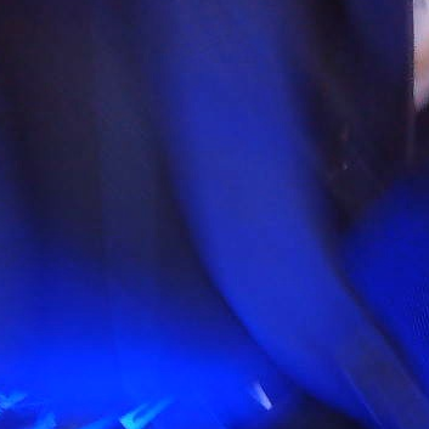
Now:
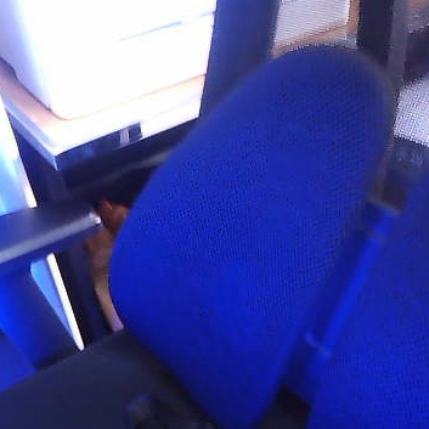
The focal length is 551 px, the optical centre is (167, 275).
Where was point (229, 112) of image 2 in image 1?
[389, 209]
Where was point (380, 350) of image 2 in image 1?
out of view
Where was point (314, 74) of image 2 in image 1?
out of view
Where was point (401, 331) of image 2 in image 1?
out of view
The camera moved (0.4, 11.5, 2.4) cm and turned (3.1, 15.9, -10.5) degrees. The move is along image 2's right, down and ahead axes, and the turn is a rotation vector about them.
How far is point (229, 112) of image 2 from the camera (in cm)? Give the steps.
In image 1: (389, 209)
Lens distortion: small
With the camera's turn undone = (389, 209) rotated by (-3.1, -15.9, 10.5) degrees = (231, 268)
Parallax in y = 268 - 112 = 156 px
Pixels from centre = 268 - 275 = -7 px
Depth = (focal length × move down - pixels from centre × move ahead) / parallax = (551 × 11.5 - (-7) × 2.4) / 156 = (6336.5 - (-16.8)) / 156 = 6353.3 / 156 = 40.7 cm
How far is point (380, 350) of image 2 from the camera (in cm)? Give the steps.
In image 1: out of view, so can't triangulate
Depth ≈ 35.4 cm
